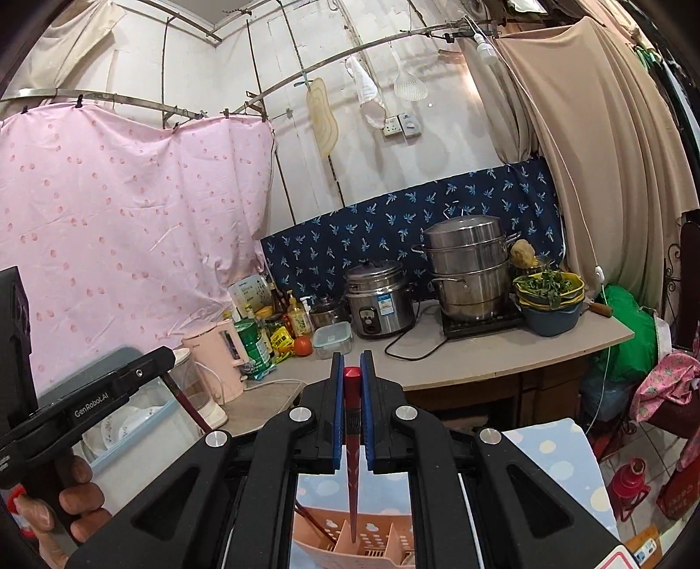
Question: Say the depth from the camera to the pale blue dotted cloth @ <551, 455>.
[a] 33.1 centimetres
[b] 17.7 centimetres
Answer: a

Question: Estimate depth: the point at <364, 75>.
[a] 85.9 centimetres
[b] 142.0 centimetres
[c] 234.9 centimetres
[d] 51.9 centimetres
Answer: a

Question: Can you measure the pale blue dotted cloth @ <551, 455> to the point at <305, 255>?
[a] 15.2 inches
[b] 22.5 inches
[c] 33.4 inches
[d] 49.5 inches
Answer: d

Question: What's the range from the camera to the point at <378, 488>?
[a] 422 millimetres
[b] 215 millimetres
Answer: a

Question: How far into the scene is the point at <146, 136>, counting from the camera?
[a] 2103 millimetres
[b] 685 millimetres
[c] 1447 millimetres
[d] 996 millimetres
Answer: b

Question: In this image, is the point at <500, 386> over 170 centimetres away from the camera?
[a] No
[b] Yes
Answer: a

